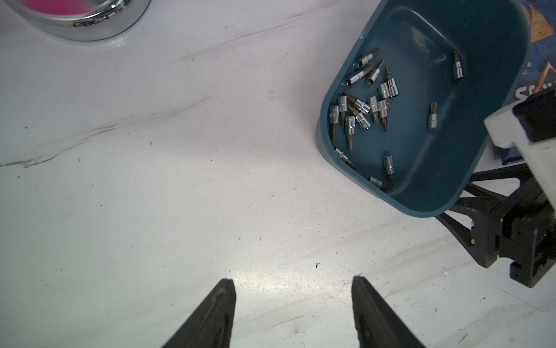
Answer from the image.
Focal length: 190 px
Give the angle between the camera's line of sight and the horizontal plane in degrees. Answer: approximately 83 deg
